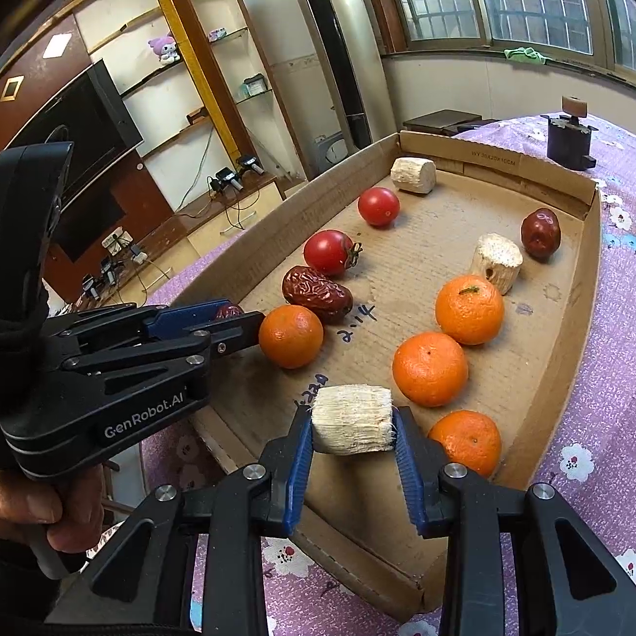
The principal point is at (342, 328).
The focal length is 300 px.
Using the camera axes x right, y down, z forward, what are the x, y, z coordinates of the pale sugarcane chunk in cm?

0.0, 3.3, 10.8

